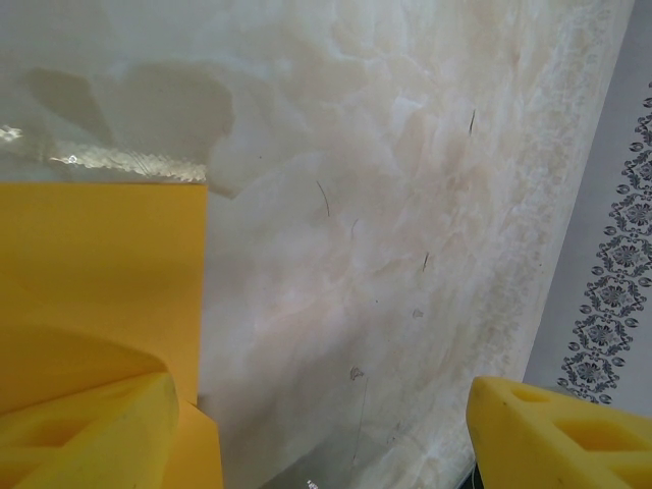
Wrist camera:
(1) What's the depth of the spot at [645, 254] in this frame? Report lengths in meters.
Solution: Roughly 0.539 meters
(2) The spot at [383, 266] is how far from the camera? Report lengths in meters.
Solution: Roughly 0.166 meters
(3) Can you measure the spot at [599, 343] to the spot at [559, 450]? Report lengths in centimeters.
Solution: Roughly 64.0 centimeters
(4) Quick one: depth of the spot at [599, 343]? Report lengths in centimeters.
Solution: Roughly 57.3 centimeters
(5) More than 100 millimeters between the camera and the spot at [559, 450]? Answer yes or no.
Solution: No
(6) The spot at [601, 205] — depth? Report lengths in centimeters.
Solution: Roughly 55.6 centimeters
